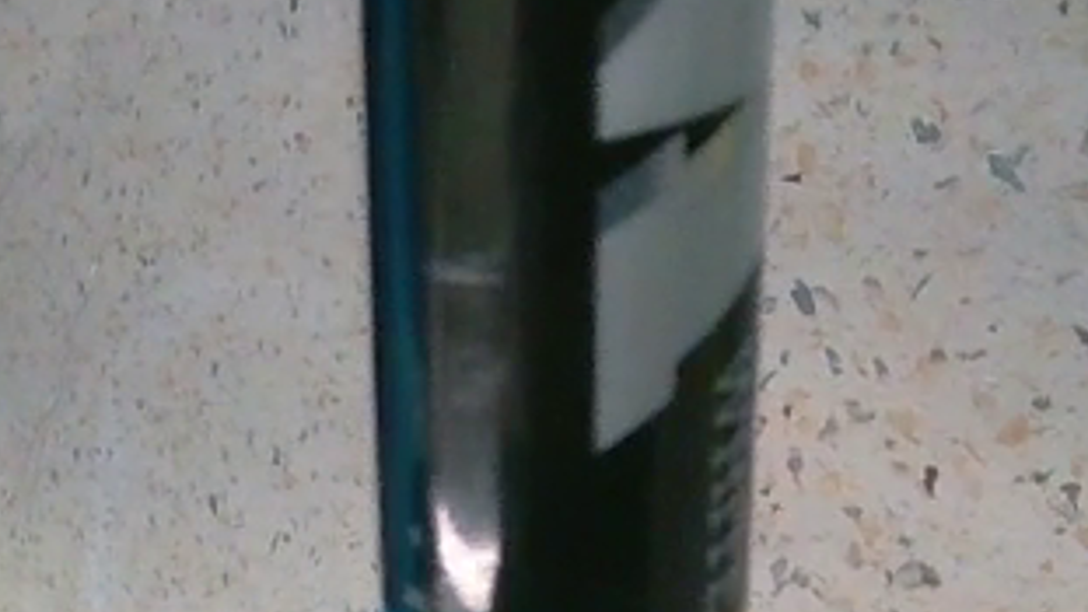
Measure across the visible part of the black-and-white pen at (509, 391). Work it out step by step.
Actual size ≈ 1.5 cm
Edge pixels: (376, 391), (753, 391)
Size in pixels = 753 - 376 = 377 px
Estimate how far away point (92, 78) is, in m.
0.331
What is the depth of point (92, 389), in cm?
33.3
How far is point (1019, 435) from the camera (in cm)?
15.8
